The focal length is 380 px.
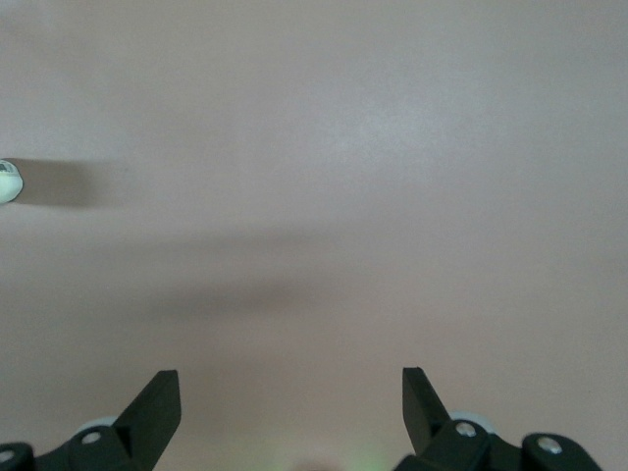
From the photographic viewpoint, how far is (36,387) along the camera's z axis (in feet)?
2.265

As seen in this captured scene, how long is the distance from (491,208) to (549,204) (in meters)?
0.093

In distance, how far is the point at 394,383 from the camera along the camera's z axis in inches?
26.40

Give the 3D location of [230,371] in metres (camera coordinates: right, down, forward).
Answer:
(-0.154, 0.240, 0.677)

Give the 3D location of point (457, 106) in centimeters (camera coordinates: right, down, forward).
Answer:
(22.0, -20.3, 58.6)

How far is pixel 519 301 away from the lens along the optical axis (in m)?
0.638

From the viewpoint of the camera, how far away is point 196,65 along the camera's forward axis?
588mm

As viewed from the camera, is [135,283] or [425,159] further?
[135,283]

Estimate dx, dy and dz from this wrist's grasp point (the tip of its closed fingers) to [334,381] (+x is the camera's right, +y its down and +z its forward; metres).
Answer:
(0.042, 0.197, 0.510)

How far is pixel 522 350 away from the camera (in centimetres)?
65.3

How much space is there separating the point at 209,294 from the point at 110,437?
1.842ft

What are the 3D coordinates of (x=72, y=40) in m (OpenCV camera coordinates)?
(-0.381, -0.306, 0.587)

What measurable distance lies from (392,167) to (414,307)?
0.785 feet

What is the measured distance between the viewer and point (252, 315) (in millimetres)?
657

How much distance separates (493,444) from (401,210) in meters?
0.533

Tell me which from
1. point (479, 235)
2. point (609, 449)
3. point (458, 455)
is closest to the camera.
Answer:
point (458, 455)

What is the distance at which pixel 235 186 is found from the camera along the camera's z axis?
619mm

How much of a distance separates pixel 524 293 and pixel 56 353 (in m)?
0.829

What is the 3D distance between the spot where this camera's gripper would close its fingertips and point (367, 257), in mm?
479

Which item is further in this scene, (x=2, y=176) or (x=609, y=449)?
(x=609, y=449)

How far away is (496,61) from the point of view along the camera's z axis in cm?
57.3

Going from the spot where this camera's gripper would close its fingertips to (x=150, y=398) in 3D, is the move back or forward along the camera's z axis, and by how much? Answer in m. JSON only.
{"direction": "back", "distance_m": 0.035}

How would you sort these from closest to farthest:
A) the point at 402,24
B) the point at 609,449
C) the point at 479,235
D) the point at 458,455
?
the point at 458,455
the point at 402,24
the point at 479,235
the point at 609,449

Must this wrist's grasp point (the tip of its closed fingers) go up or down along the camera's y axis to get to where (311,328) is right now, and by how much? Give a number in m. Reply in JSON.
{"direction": "down", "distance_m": 0.098}

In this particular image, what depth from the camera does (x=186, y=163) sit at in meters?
0.615

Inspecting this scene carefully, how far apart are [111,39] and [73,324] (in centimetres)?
48.3
